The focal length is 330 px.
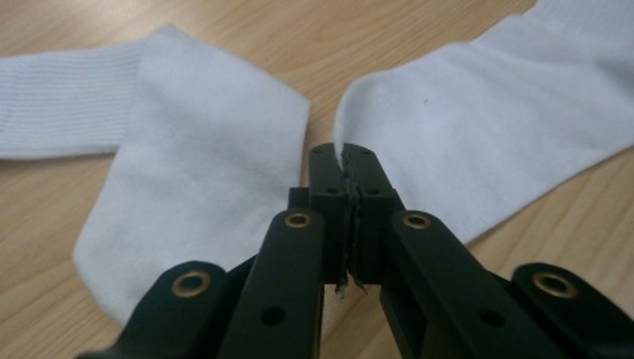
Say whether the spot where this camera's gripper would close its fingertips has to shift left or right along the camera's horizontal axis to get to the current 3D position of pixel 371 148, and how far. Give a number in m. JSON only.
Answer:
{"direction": "right", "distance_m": 0.018}

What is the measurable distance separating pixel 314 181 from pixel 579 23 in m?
0.180

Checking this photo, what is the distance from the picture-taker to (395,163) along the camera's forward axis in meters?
0.129

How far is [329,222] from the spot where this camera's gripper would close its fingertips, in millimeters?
28

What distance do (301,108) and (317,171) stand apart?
0.055 metres

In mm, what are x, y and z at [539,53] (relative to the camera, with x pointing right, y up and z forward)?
(112, 64, 163)

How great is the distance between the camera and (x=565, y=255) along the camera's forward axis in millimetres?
119

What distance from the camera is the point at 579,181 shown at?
132 millimetres

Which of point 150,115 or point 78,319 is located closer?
point 78,319

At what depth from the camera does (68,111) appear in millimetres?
165

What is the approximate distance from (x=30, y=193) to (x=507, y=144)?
0.215m

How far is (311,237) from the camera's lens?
7.1cm

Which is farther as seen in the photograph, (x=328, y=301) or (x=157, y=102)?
(x=157, y=102)

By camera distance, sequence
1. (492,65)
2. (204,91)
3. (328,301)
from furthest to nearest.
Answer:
(492,65), (204,91), (328,301)

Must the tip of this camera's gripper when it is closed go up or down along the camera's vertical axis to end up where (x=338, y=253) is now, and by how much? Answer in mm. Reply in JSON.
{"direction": "down", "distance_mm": 24}

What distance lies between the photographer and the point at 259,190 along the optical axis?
0.421 feet

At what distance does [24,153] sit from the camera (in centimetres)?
14.8

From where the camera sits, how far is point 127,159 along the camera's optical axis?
13.9 centimetres

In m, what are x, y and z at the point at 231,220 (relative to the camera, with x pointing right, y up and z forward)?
(-0.034, -0.016, 0.127)

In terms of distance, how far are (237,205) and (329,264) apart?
2.22 inches

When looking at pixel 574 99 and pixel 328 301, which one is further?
pixel 574 99

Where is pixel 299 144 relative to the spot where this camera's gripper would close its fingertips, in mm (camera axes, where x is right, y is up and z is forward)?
(-12, 10, 25)

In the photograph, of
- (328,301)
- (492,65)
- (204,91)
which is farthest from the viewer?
(492,65)

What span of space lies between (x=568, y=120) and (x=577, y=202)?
4.0cm

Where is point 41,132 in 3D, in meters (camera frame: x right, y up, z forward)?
(-0.134, 0.023, 0.156)

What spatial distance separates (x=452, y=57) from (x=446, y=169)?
0.218 ft

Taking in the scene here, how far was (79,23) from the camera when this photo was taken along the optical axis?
0.649ft
